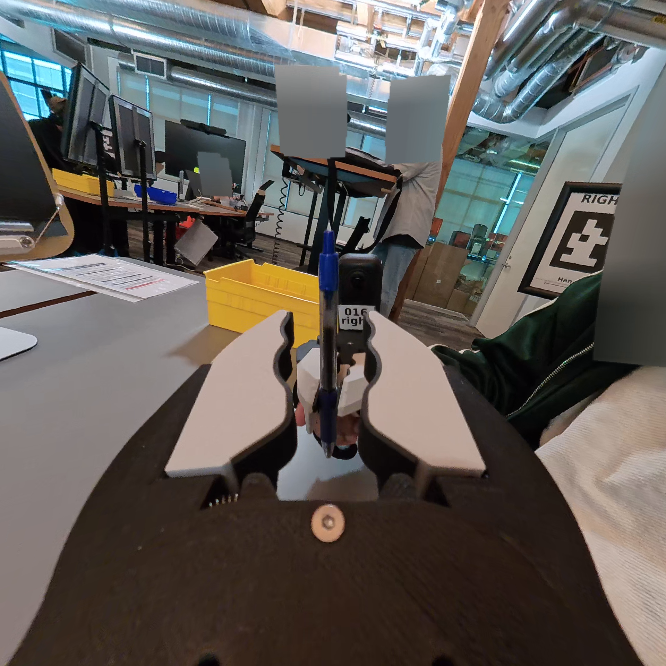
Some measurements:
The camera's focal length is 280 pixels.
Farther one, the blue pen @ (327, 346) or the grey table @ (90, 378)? The grey table.
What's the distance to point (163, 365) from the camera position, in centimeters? 39.4 cm.
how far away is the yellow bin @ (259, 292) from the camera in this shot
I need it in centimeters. 48.6 cm.
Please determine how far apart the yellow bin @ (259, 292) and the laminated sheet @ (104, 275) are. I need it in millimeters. 416 mm.
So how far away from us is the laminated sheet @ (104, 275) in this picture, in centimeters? 62.9 cm.
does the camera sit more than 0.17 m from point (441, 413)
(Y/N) N.
